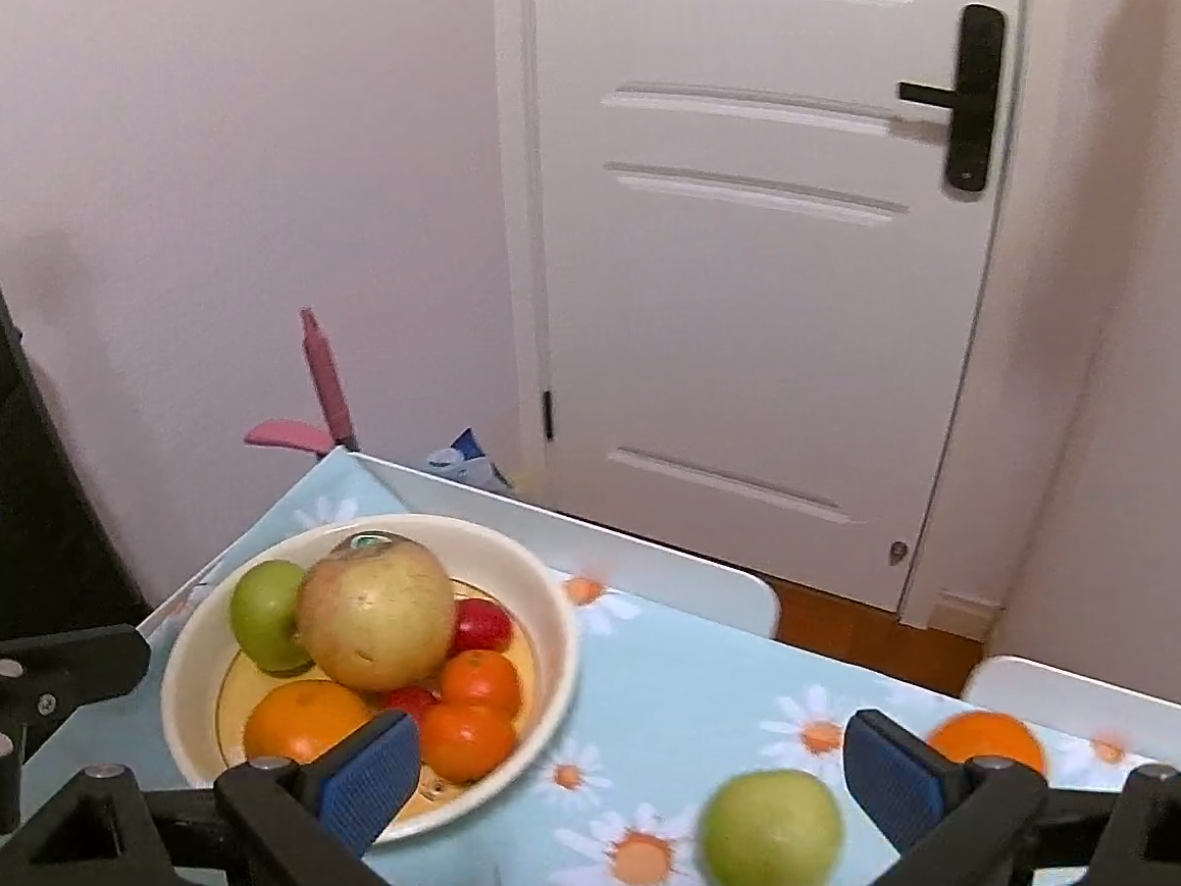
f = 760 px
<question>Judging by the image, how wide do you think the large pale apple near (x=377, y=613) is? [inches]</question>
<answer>approximately 2.8in</answer>
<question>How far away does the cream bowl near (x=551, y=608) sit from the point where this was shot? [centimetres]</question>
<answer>approximately 36.0cm</answer>
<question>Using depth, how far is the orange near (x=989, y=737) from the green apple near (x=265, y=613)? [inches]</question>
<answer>approximately 12.7in</answer>
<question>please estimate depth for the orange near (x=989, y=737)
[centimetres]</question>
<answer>approximately 27.5cm</answer>
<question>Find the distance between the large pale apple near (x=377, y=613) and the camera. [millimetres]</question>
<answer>approximately 294mm</answer>
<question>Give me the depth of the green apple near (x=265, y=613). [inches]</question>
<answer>approximately 12.8in</answer>
